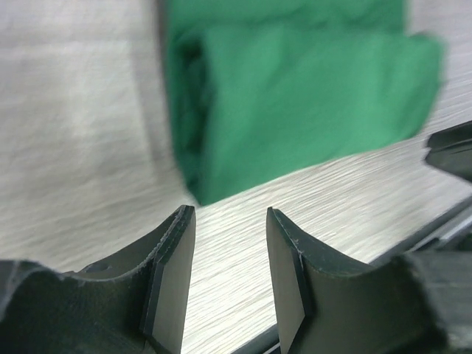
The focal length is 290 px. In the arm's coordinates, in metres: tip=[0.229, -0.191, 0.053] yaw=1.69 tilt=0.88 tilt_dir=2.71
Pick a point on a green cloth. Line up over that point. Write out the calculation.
Green cloth: pixel (284, 86)
Going straight down, the gripper lands at: (211, 205)
Error right in the picture: about 0.034 m
Error up in the picture: about 0.066 m
Picture right, in the arm's axes = (cos(yaw), sin(yaw)) = (cos(1.69), sin(1.69)) = (-0.119, 0.993)
Picture up, in the arm's axes = (-sin(yaw), cos(yaw)) = (-0.993, -0.119)
Move = error right * picture right + error up * picture up = 0.034 * (-0.119, 0.993) + 0.066 * (-0.993, -0.119) = (-0.070, 0.026) m
New position = tip + move = (0.229, -0.191) + (-0.070, 0.026) = (0.159, -0.165) m
Distance to move = sqrt((-0.070)^2 + 0.026^2) = 0.075 m
Lined up to begin with (within 0.02 m)? 0.075 >= 0.02, so no
